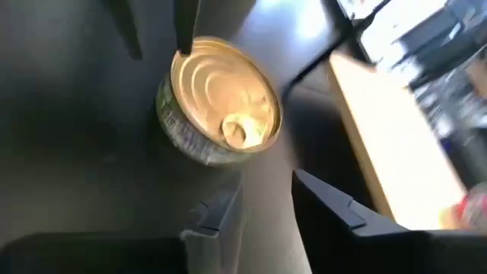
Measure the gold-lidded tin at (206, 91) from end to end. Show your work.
Real span ≈ 7.7 cm
Edge pixels: (176, 52), (252, 153)
Apparent span = sqrt((252 - 176)^2 + (153 - 52)^2) = 126 px
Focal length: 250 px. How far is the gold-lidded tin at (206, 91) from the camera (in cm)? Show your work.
Depth = focal length * real span / apparent span = 250 * 7.7 / 126 = 15.3 cm
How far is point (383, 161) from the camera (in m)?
0.231
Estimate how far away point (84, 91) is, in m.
0.141
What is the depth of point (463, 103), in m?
2.579
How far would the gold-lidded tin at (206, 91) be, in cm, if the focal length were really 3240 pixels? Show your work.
Depth = focal length * real span / apparent span = 3240 * 7.7 / 126 = 198.0 cm
